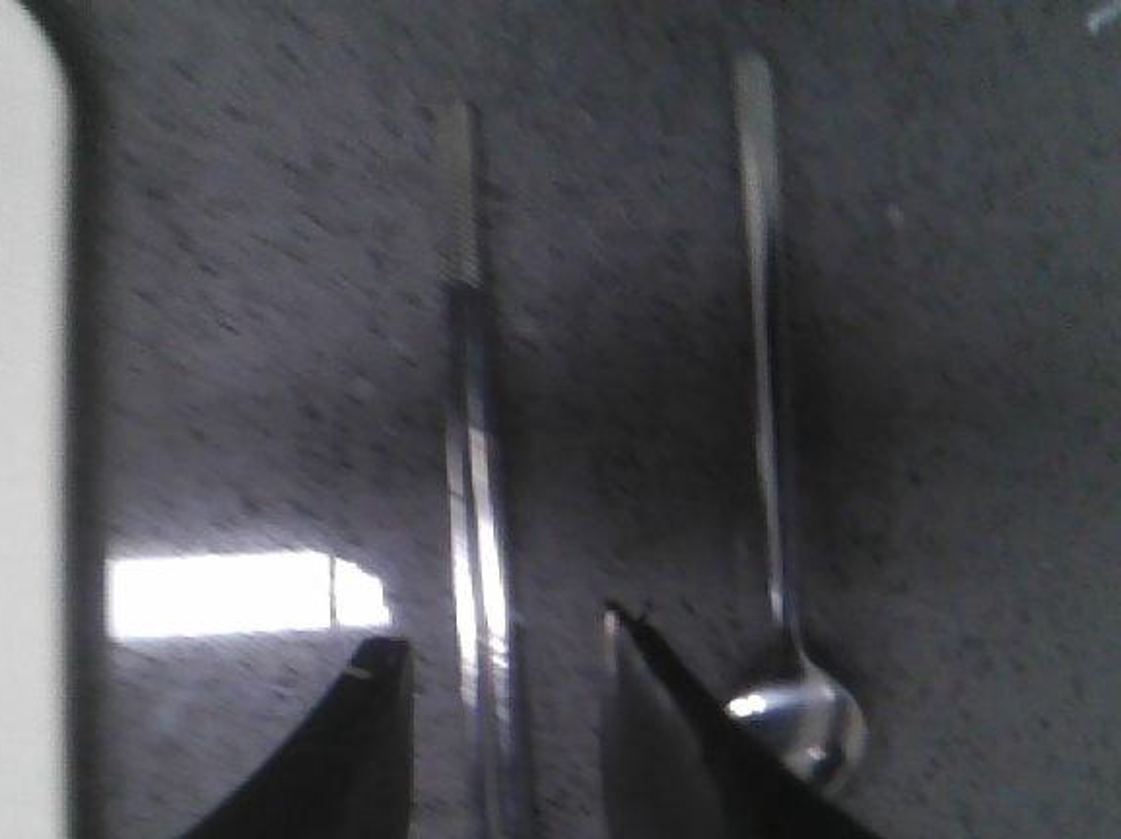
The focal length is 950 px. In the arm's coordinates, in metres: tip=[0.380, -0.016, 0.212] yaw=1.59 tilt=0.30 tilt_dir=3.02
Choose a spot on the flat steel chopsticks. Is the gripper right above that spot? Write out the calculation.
Flat steel chopsticks: at (476, 585)
Going straight down, the gripper lands at: (495, 559)
Offset right in the image ≈ -0.004 m
Offset up in the image ≈ -0.005 m
Image right, in the arm's axes = (cos(yaw), sin(yaw)) = (cos(1.59), sin(1.59)) = (-0.019, 1.000)
Image up, in the arm's axes = (-sin(yaw), cos(yaw)) = (-1.000, -0.019)
Move = offset right · image right + offset up · image up = -0.004 · (-0.019, 1.000) + (-0.005) · (-1.000, -0.019) = (0.005, -0.004) m
New position = tip + move = (0.380, -0.016) + (0.005, -0.004) = (0.385, -0.020) m
Length of the move = √(0.005² + (-0.004)²) = 0.006 m
Lined up (within 0.02 m)? 0.006 < 0.02, so yes
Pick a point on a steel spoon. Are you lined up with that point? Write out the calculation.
Steel spoon: at (776, 447)
Going straight down, the gripper lands at: (495, 559)
Offset right in the image ≈ 0.063 m
Offset up in the image ≈ 0.024 m
Image right, in the arm's axes = (cos(yaw), sin(yaw)) = (cos(1.59), sin(1.59)) = (-0.019, 1.000)
Image up, in the arm's axes = (-sin(yaw), cos(yaw)) = (-1.000, -0.019)
Move = offset right · image right + offset up · image up = 0.063 · (-0.019, 1.000) + 0.024 · (-1.000, -0.019) = (-0.025, 0.063) m
New position = tip + move = (0.380, -0.016) + (-0.025, 0.063) = (0.355, 0.047) m
Length of the move = √((-0.025)² + 0.063²) = 0.068 m
Lined up (within 0.02 m)? 0.068 ≥ 0.02, so no
